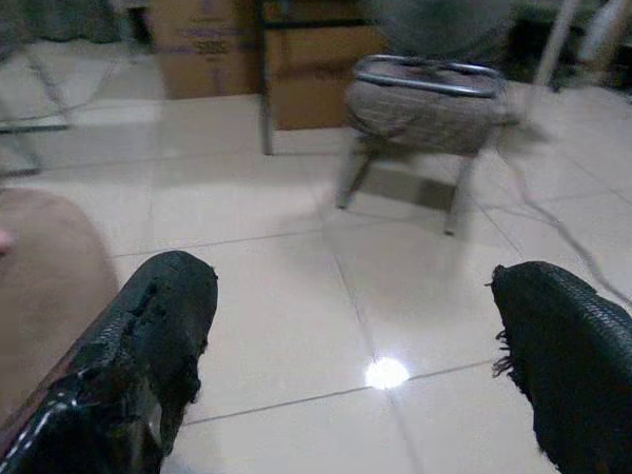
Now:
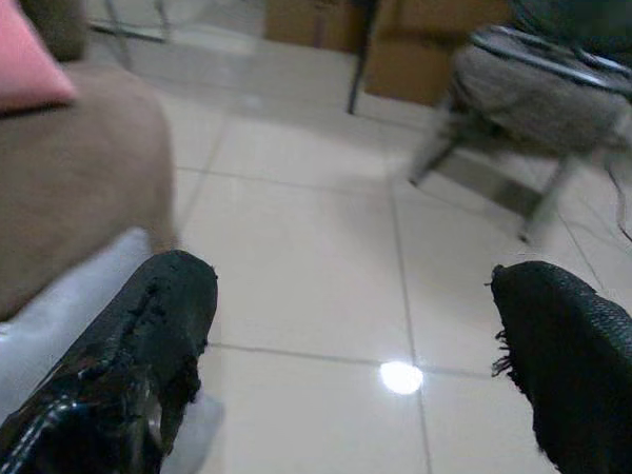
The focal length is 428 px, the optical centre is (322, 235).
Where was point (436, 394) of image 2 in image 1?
[409, 401]
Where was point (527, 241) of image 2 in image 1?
[453, 234]
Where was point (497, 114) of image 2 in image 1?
[394, 135]
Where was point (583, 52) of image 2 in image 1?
[451, 63]
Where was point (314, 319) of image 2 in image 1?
[284, 367]
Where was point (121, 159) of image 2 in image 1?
[65, 291]
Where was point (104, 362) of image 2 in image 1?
on the gripper
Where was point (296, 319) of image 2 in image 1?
[268, 372]
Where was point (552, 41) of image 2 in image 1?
[424, 58]
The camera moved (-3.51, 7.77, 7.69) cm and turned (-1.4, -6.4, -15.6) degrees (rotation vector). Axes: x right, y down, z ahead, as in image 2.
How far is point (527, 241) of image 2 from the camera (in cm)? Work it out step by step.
Match in image 1: (453, 234)
Lens distortion: small
With the camera's turn undone = (453, 234) rotated by (1.4, 6.4, 15.6) degrees = (503, 267)
Parallax in y = 267 - 241 = 26 px
Pixels from centre = 267 - 235 = 32 px
Depth = (focal length * move down - pixels from centre * move ahead) / parallax = (428 * 7.77 - 32 * 7.69) / 26 = (3325.56 - 246.08) / 26 = 3079.48 / 26 = 118.4 cm
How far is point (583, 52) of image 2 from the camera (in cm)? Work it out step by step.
Match in image 1: (451, 63)
Lens distortion: small
With the camera's turn undone = (451, 63) rotated by (1.4, 6.4, 15.6) degrees = (552, 93)
Parallax in y = 93 - 52 = 41 px
Pixels from centre = 93 - 235 = -142 px
Depth = (focal length * move down - pixels from centre * move ahead) / parallax = (428 * 7.77 - (-142) * 7.69) / 41 = (3325.56 - (-1091.98)) / 41 = 4417.54 / 41 = 107.7 cm
